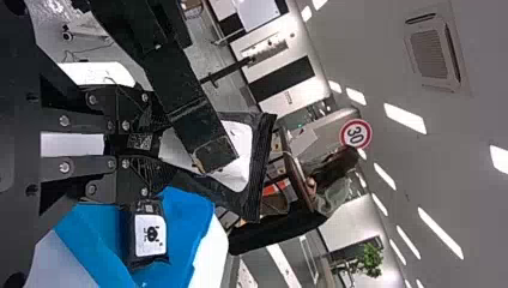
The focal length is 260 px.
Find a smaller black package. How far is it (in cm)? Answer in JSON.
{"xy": [145, 229], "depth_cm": 43.1}
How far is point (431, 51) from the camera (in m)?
2.764
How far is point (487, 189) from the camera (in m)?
2.935
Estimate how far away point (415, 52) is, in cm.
302.8
